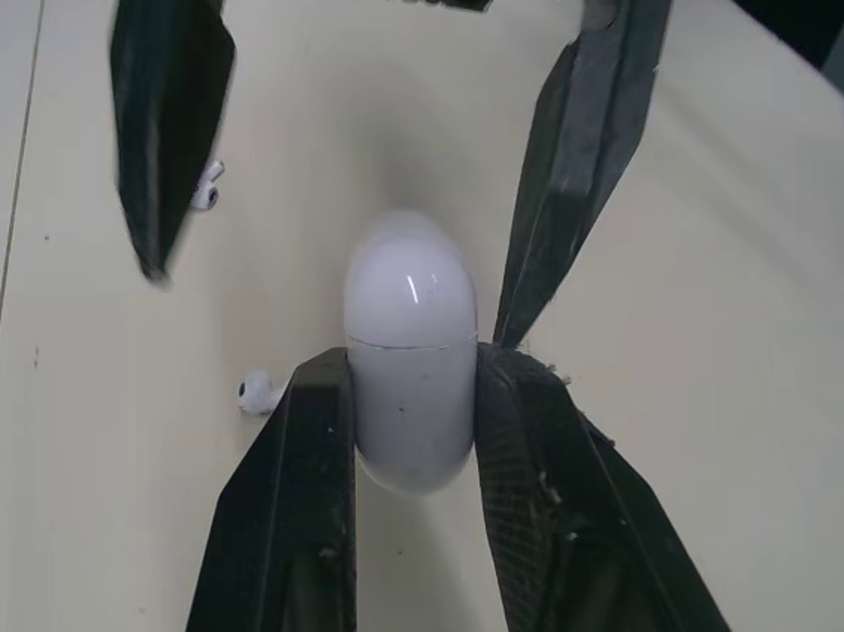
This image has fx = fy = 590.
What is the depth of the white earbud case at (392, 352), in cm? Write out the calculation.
Physical size ≈ 1.8 cm
Edges: (347, 352), (475, 352)
Size in pixels = 475 − 347 = 128 px
Depth = focal length × physical size ÷ size in pixels = 590 × 1.8 ÷ 128 = 8.3 cm
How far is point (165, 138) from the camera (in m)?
0.098
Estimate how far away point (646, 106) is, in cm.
8.9
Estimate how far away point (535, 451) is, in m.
0.068
